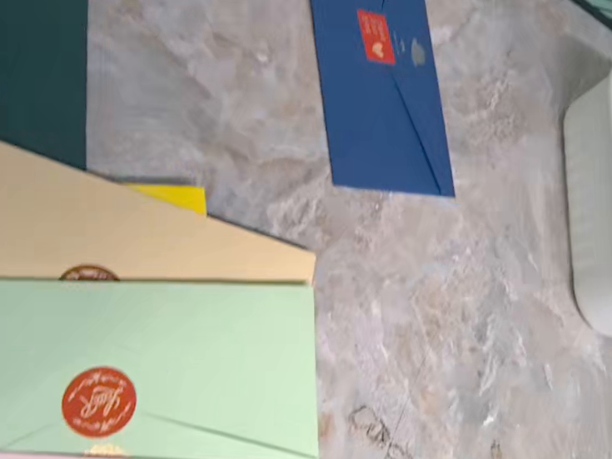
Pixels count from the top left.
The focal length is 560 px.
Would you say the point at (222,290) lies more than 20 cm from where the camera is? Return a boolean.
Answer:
true
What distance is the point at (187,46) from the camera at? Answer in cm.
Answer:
35.7 cm, roughly.
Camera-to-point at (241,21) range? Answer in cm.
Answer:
37.9 cm from the camera.
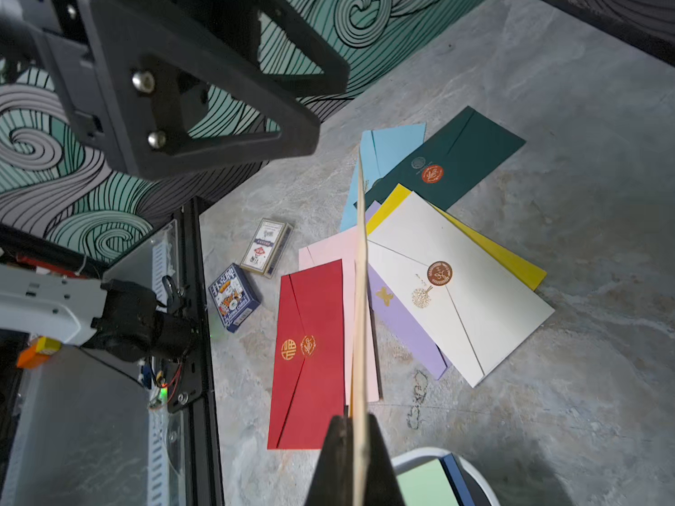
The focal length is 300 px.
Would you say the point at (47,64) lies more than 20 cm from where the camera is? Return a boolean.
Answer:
false
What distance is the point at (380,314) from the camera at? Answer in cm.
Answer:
38.0 cm, roughly.
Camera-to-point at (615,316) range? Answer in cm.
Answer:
27.4 cm from the camera.
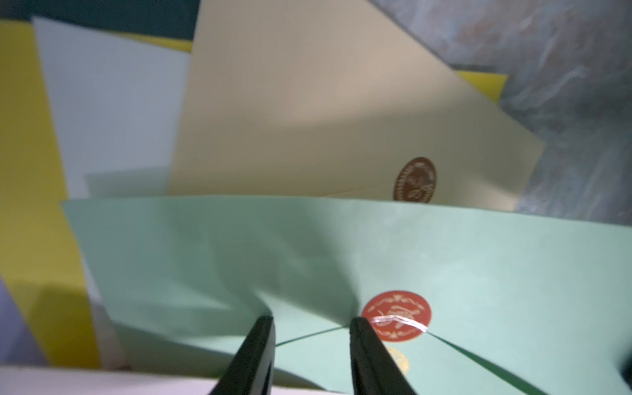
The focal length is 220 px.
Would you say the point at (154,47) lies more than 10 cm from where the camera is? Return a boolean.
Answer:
false
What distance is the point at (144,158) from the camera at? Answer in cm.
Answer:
7.6 cm, roughly.
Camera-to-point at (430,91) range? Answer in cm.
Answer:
11.2 cm from the camera.
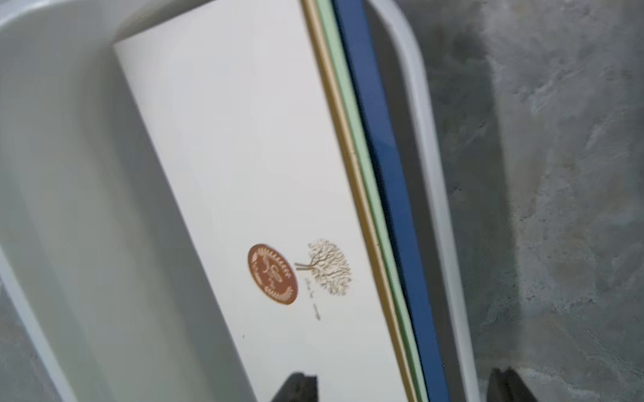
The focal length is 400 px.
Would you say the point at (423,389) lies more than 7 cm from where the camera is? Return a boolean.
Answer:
true
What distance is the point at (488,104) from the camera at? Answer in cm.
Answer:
20.6 cm, roughly.
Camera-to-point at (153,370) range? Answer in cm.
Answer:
22.3 cm from the camera.
